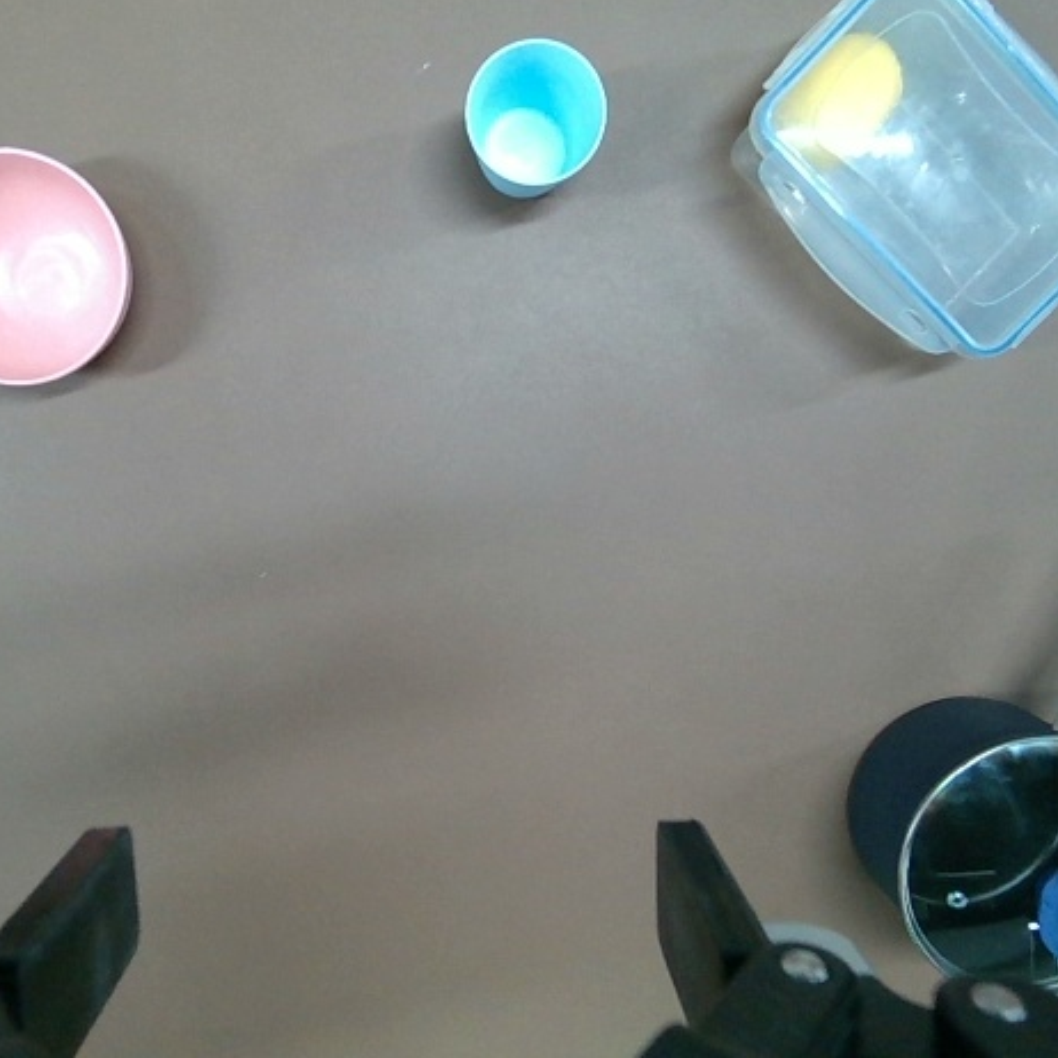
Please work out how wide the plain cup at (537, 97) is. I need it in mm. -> 83 mm, roughly.
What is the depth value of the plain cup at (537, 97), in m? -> Around 0.534 m.
